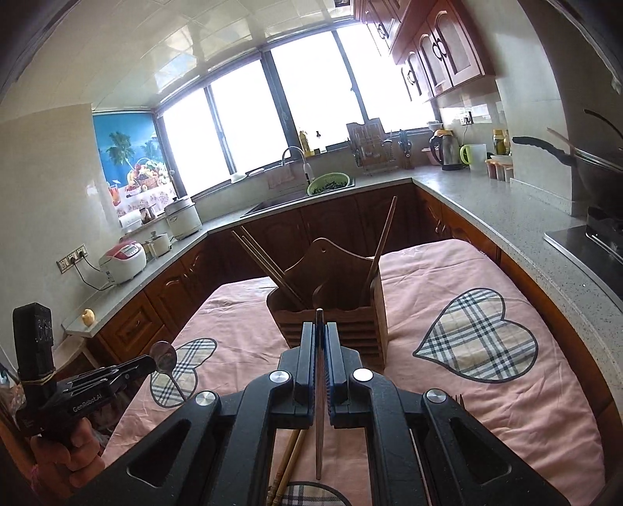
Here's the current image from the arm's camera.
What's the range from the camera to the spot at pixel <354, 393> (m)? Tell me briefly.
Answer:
Estimated at 0.068 m.
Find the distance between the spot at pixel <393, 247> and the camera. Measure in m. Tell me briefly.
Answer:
I'd say 1.361 m.
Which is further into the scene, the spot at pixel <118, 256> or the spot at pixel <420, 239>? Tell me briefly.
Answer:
The spot at pixel <420, 239> is further.
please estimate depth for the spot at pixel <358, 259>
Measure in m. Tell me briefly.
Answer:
About 0.302 m.
